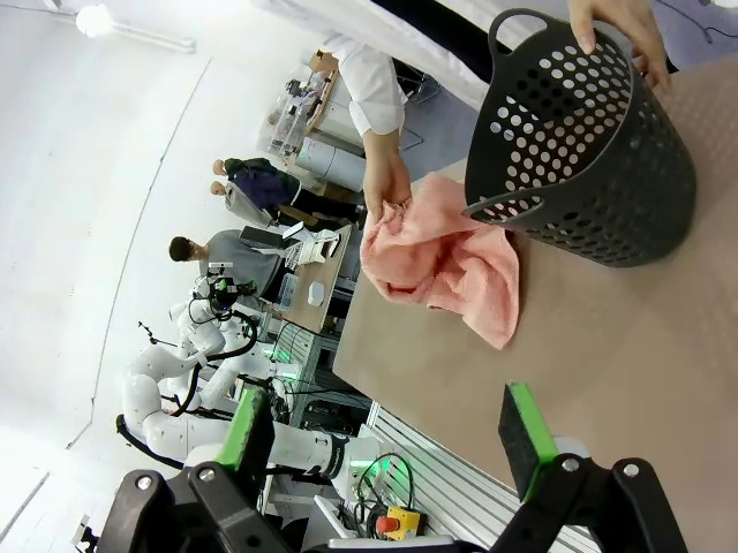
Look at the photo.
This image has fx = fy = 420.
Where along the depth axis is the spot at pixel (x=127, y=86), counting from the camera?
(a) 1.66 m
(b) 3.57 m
(b) 3.57 m
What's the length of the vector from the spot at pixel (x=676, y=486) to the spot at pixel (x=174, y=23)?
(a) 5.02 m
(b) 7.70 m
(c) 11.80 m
(a) 5.02 m
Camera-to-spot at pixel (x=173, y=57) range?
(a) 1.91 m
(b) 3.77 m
(b) 3.77 m
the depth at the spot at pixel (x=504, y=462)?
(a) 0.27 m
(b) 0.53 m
(b) 0.53 m
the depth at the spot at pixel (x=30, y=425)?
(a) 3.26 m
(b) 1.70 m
(a) 3.26 m
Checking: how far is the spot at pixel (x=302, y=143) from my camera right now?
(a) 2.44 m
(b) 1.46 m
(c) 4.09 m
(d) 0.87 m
(c) 4.09 m
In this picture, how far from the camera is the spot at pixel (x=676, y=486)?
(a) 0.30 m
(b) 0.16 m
(a) 0.30 m
